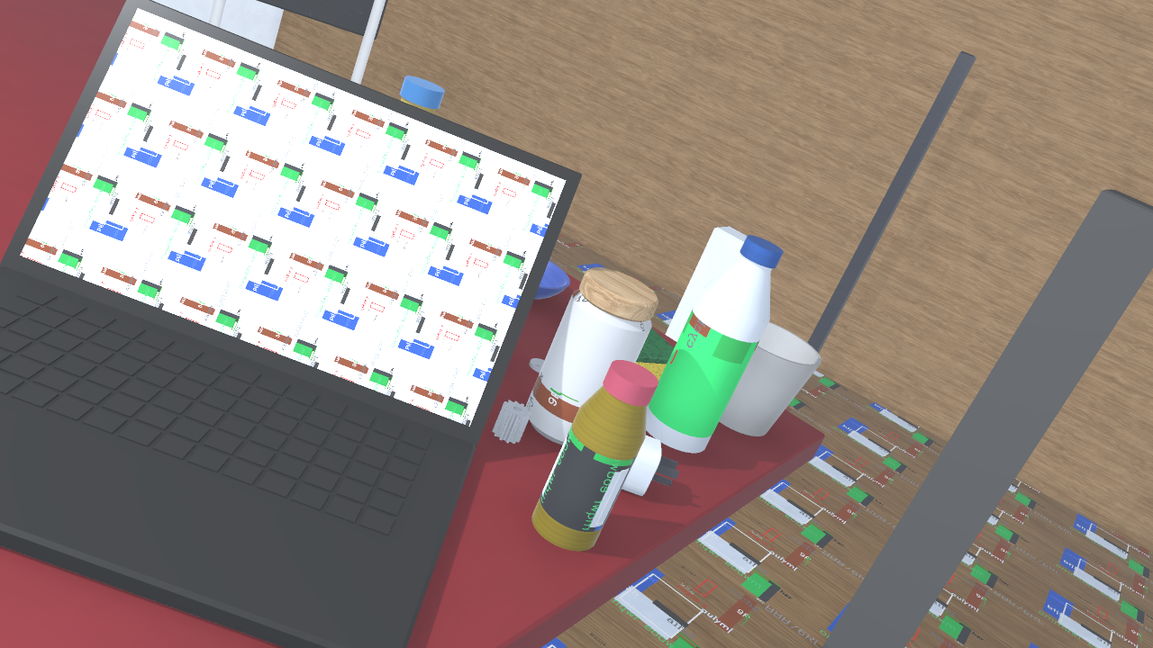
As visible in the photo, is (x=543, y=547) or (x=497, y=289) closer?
(x=543, y=547)

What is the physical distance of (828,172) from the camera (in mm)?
3407

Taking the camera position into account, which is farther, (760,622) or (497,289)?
(760,622)

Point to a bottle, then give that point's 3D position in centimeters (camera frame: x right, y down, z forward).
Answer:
(595, 458), at (1.1, 7.8, 56.0)

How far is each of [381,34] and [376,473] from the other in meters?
3.835

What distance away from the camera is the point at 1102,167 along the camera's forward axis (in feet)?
9.992

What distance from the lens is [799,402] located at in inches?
125.64

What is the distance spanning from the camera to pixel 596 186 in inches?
149.39

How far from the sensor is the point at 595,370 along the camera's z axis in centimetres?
66.9

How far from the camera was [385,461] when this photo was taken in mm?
571

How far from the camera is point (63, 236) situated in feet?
2.009

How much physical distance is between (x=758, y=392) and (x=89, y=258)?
517 mm

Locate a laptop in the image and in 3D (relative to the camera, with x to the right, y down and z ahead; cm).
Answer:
(259,334), at (-20.4, 0.7, 62.0)

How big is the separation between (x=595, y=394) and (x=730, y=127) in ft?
10.182

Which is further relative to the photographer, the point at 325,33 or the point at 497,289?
the point at 325,33

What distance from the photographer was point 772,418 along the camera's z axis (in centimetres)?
83.8

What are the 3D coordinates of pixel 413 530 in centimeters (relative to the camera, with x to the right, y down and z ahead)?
(-8.8, 11.3, 52.4)

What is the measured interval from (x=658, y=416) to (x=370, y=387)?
0.244m

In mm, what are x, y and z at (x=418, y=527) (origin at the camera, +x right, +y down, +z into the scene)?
(-87, 112, 528)
